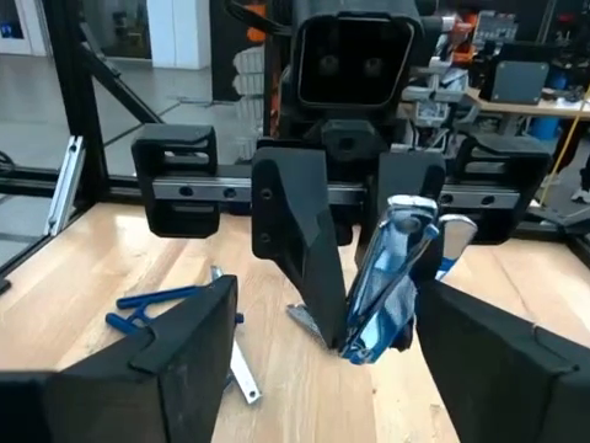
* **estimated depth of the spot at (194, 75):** 521.3 centimetres
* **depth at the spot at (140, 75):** 510.2 centimetres
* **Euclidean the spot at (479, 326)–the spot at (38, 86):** 524.4 centimetres
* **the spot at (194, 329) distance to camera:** 7.3 centimetres
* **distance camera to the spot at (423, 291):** 10.2 centimetres
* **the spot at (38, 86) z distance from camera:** 423.1 centimetres
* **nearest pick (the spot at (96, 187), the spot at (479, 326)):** the spot at (479, 326)
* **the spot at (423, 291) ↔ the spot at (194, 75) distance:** 563.3 centimetres
